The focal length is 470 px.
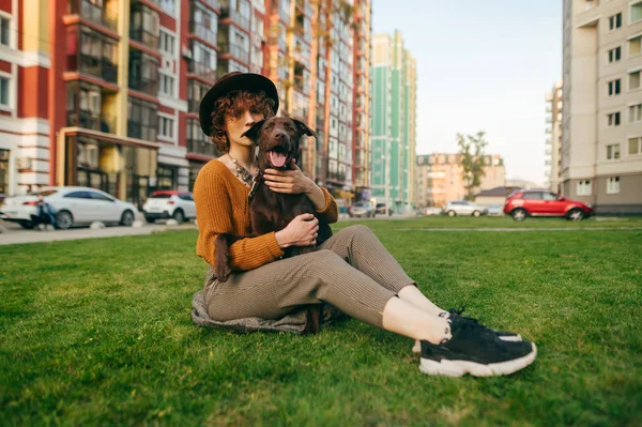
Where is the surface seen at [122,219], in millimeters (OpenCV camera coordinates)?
(-7807, 253, 18297)

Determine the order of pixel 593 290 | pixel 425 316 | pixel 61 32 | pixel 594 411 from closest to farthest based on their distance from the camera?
pixel 594 411, pixel 425 316, pixel 593 290, pixel 61 32

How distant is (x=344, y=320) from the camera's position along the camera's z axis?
10.1ft

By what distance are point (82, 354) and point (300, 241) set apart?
4.33 ft

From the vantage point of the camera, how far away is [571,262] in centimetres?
612

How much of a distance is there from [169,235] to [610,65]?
121ft

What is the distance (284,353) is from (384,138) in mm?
71082

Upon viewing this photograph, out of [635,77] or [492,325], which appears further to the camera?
[635,77]

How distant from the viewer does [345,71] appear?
55812mm

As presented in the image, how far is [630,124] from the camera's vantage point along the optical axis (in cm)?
3419

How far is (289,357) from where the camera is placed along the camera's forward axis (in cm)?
238

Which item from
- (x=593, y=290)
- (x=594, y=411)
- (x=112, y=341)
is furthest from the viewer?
(x=593, y=290)

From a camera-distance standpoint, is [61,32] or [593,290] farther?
[61,32]

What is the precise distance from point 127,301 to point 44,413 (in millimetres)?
2319

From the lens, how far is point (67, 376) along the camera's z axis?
85.4 inches

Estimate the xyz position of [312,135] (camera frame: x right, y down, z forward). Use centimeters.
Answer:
(-5, -53, 314)

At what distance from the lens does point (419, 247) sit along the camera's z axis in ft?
28.6

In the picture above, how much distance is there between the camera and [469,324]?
7.08ft

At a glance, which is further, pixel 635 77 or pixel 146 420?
pixel 635 77

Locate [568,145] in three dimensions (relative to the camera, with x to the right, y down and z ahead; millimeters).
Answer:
(21915, -6059, 41156)

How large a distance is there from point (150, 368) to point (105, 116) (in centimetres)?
2376

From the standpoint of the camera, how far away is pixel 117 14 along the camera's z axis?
23.7 m

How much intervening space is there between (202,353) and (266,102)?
1.70 m
